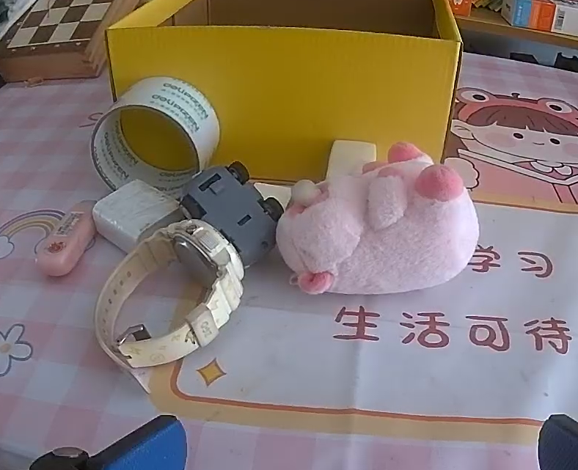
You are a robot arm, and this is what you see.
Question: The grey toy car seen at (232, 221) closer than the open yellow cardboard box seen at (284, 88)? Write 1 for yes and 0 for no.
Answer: 1

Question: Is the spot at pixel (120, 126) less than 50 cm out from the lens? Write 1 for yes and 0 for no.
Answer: 1

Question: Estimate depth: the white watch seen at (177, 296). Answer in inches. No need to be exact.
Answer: 12 in

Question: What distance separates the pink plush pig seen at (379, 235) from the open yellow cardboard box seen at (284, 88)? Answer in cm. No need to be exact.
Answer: 14 cm

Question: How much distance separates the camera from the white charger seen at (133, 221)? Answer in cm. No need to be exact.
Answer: 33 cm

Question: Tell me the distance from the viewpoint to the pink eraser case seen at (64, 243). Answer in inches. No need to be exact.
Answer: 13 in

